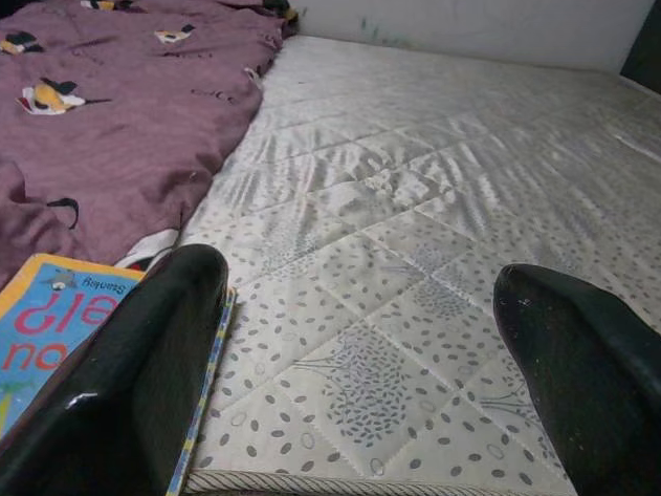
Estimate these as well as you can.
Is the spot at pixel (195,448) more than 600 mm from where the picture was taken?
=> no
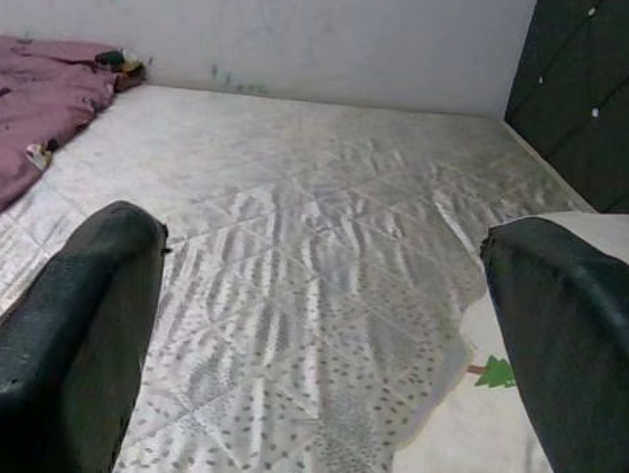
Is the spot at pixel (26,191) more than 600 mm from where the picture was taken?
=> yes
